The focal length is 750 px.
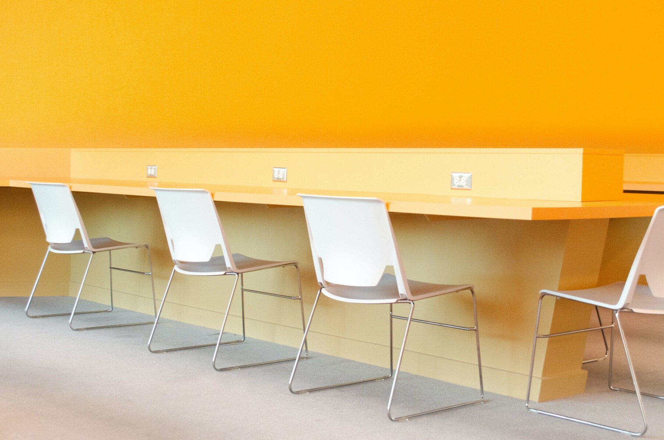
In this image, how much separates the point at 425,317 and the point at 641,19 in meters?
4.17

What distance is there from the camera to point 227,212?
12.4 feet

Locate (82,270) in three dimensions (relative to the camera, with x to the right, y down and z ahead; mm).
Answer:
(-1534, 307, 4604)

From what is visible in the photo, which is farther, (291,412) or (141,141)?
(141,141)

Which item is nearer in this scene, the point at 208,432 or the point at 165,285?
the point at 208,432

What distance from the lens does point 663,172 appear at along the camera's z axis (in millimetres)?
5127

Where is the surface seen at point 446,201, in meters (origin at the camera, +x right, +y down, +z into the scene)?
(0.38, -0.06, 2.47)

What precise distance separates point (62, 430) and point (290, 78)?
377 centimetres

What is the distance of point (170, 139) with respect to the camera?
5.72m

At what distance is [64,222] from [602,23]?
14.5 feet

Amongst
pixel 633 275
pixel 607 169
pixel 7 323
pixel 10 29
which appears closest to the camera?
pixel 633 275

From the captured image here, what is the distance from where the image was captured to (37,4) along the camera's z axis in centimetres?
538

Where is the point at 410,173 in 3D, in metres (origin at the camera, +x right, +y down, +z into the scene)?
(0.32, -0.19, 3.03)

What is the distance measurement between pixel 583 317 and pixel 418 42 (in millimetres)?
3522

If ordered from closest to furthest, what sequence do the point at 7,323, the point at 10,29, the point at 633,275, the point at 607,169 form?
the point at 633,275, the point at 607,169, the point at 7,323, the point at 10,29

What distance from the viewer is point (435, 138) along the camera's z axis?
5.71 metres

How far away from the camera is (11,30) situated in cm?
533

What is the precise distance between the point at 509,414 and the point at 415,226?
2.72 feet

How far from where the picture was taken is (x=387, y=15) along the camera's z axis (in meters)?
5.66

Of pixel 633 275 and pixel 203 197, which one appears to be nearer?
pixel 633 275

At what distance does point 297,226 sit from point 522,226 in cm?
115

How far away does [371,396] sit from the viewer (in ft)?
8.56

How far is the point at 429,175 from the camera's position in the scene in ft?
9.66
